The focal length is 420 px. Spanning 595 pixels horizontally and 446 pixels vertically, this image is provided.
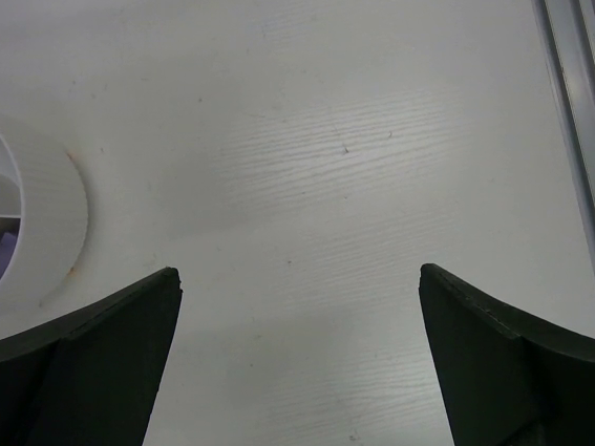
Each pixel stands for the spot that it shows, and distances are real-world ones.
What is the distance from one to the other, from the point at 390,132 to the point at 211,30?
167mm

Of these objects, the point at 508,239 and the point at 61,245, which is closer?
the point at 61,245

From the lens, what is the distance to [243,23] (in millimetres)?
335

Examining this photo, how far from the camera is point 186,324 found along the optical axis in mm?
330

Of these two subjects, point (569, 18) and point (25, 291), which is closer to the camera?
point (25, 291)

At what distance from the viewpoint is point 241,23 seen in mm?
335

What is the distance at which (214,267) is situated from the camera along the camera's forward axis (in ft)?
1.086

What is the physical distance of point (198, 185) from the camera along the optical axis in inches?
13.10

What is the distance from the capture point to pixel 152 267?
0.332 metres

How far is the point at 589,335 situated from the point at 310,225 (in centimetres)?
24.5

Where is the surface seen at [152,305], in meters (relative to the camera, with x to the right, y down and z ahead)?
(-0.043, 0.025, 0.126)

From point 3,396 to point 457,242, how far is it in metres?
0.316

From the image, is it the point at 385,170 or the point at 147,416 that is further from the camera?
the point at 385,170

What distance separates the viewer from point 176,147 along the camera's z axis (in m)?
0.334

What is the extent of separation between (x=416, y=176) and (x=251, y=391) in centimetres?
21.6

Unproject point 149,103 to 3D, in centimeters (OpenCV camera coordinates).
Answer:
(-11.8, -9.6, 33.5)

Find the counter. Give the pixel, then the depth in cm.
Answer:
(334,124), 33.3 cm

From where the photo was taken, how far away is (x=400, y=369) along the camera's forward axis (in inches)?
12.89
